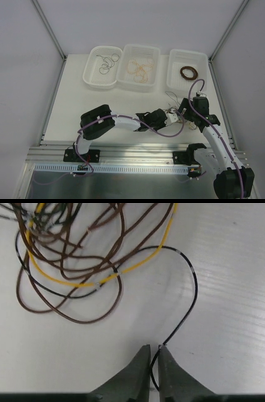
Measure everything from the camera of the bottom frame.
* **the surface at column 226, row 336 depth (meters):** 0.14
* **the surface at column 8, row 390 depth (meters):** 0.17
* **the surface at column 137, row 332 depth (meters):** 0.15
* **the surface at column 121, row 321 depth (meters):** 0.16
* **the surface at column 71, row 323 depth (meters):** 0.16
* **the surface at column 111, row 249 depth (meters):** 0.16
